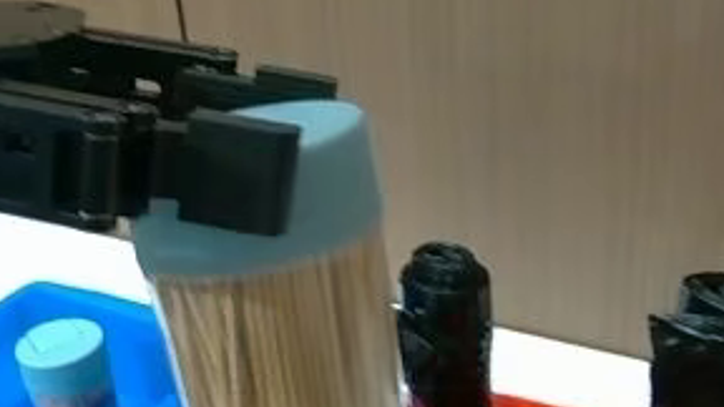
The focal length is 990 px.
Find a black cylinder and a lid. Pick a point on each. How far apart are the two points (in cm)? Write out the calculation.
Black cylinder: pixel (443, 280), depth ≈ 43.0 cm
Lid: pixel (61, 360), depth ≈ 53.6 cm
Gap in the image plane ≈ 19.7 cm
Depth gap = 53.6 - 43.0 = 10.6 cm
Distance = √(gap in the image plane² + depth gap²) = √(19.7² + 10.6²) = 22.4 cm
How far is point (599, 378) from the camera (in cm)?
62.7
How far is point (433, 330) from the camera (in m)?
0.43
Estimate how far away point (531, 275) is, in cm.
64.9
